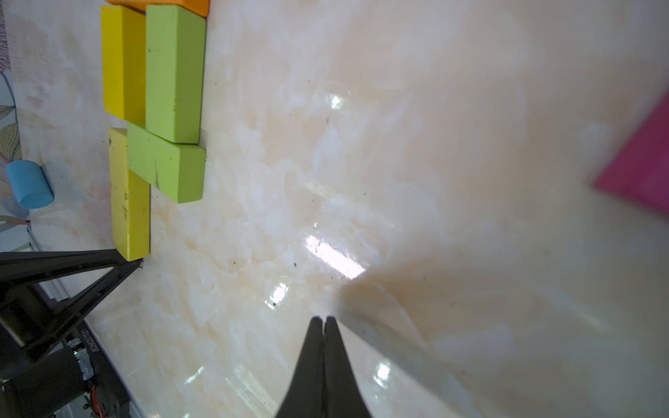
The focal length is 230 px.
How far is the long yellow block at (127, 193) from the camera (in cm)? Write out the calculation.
True size ≈ 2.9 cm
Edge pixels: (110, 194), (149, 193)
Size in pixels = √((149 − 110)² + (194 − 193)²) = 39 px
Depth = focal length × true size / size in pixels = 230 × 2.9 / 39 = 17.1 cm
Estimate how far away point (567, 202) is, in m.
0.062
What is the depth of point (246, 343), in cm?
14.0
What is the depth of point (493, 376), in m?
0.076
